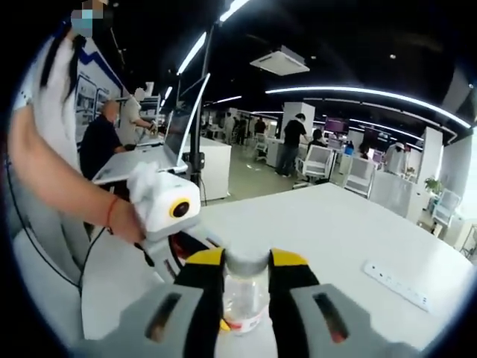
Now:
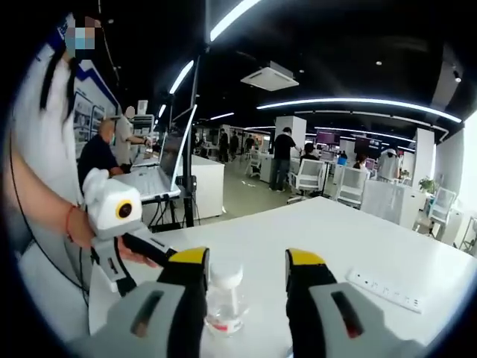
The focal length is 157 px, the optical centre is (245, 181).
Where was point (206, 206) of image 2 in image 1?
[211, 187]
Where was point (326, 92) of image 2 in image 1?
[336, 81]
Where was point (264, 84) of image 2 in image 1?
[274, 68]
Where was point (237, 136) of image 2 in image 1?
[244, 119]
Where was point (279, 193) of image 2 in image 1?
[285, 178]
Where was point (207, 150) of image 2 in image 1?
[213, 132]
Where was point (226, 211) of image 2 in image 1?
[230, 194]
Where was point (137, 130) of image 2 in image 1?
[142, 111]
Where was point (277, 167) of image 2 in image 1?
[285, 153]
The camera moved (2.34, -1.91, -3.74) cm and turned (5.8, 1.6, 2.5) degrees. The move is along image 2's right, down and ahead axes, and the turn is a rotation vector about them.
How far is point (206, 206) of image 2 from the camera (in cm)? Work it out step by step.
In image 1: (211, 187)
Lens distortion: small
Corrected for the turn = (211, 187) rotated by (-5.8, -1.6, -2.5) degrees = (207, 205)
Disparity in x = 207 - 206 = 1 px, too small to triangulate
Depth by eye ≈ 204.0 cm
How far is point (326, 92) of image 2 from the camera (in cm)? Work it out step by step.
In image 1: (336, 81)
Lens distortion: too large to triangulate
Depth by eye ≈ 315.9 cm
